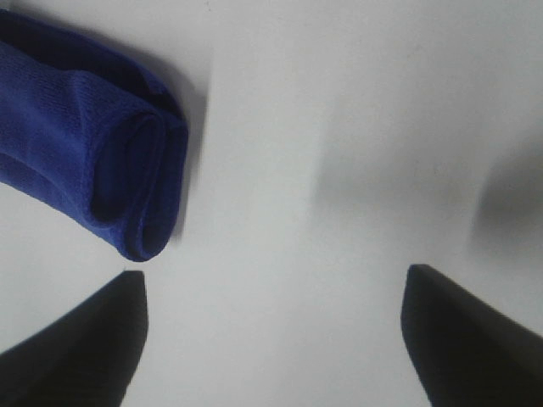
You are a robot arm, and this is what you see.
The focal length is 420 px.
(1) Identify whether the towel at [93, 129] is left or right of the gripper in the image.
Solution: I'm going with left.
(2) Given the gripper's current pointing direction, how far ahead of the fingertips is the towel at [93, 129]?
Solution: It's 0.066 m.
